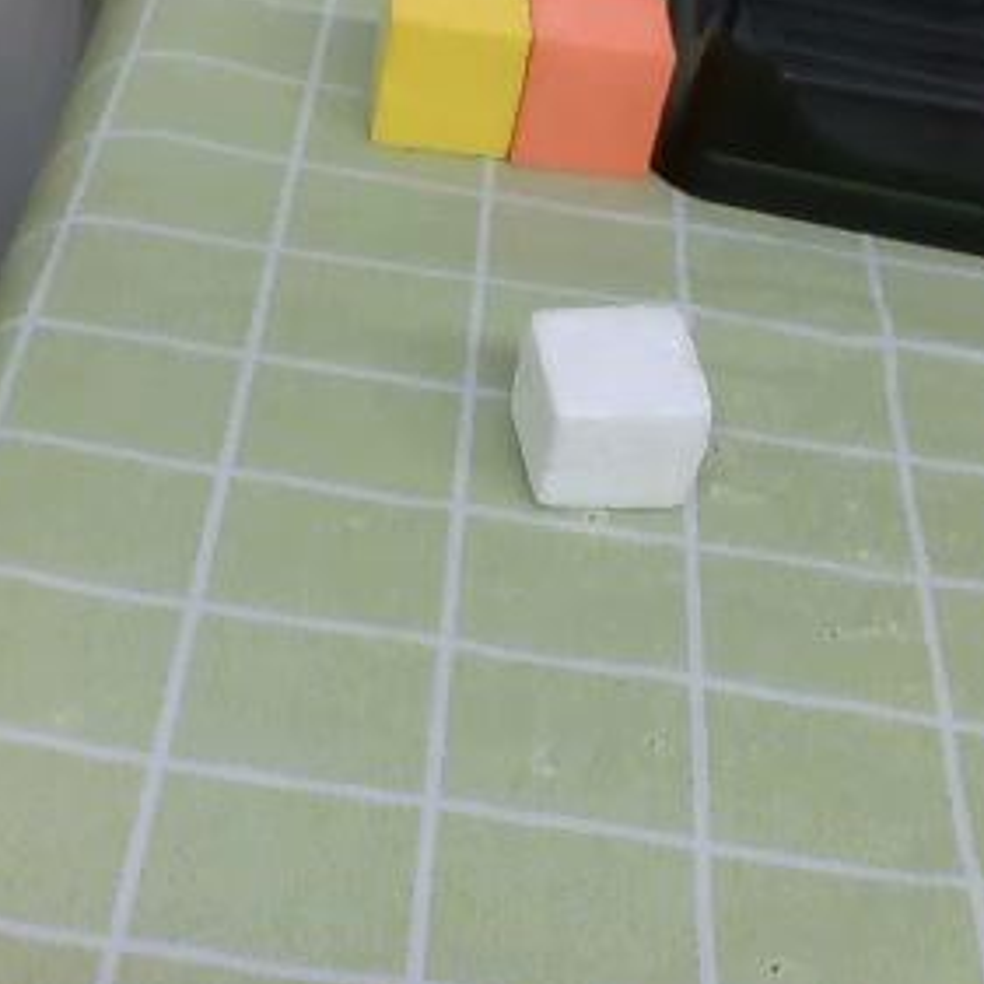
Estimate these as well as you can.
Estimate the small white cube's real width, not how big it looks in the image. Measure in cm.
=> 4.3 centimetres.
Which lies at the greater depth: the small white cube or the orange block @ (x=604, y=54)?
=> The orange block.
The yellow block @ (x=456, y=29) is how far from the camera? Measure in cm.
=> 53.2 centimetres.
